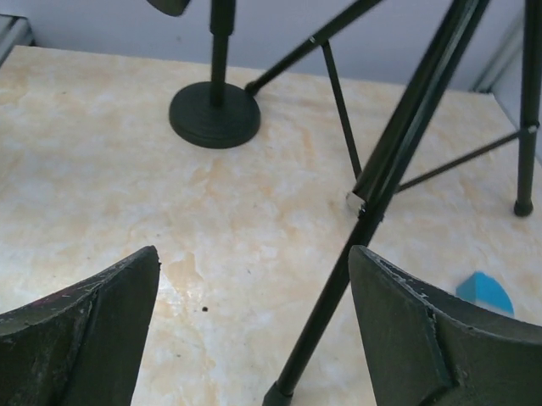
If the robot shifts sideways to the camera's right, does it go away from or toward the tripod leg at column 532, row 63?

toward

Could the gripper sweep through the whole right half of the photo and hit the tripod leg at column 532, row 63?

yes

